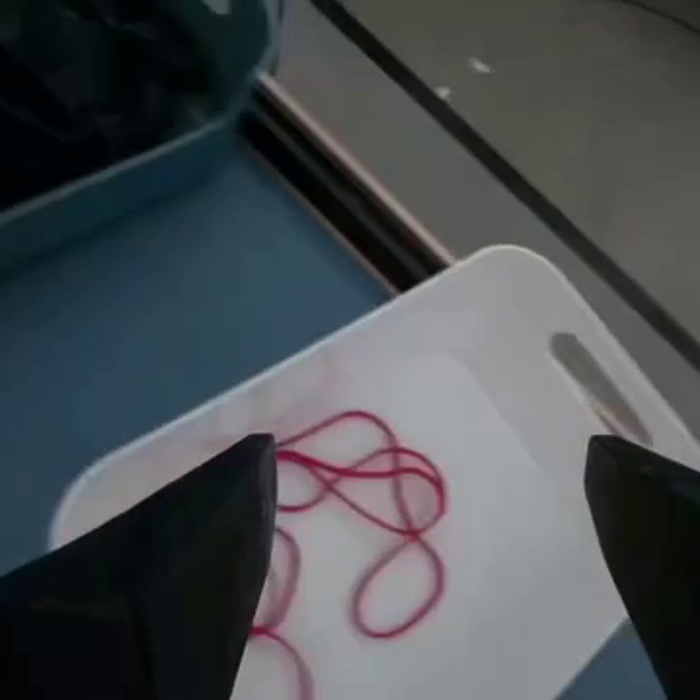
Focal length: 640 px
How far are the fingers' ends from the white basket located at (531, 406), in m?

0.181

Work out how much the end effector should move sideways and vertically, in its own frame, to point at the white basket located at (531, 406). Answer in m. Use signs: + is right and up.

0.056, -0.066

